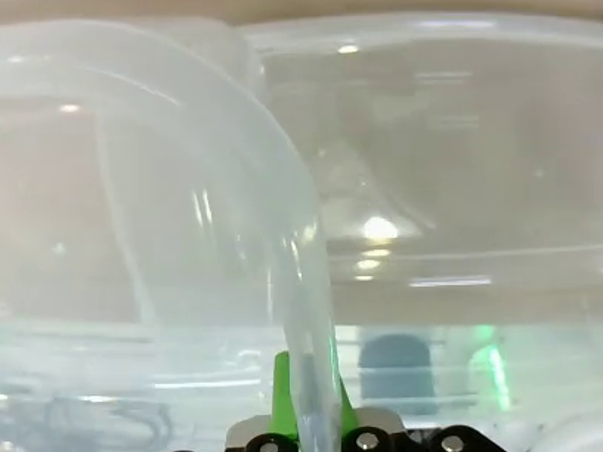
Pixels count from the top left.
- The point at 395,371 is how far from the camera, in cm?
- 38.1 cm
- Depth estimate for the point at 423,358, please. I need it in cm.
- 37.9 cm
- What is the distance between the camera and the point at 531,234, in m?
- 0.328 m
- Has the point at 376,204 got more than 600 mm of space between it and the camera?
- no
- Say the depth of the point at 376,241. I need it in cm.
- 33.7 cm
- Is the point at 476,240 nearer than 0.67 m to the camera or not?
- yes
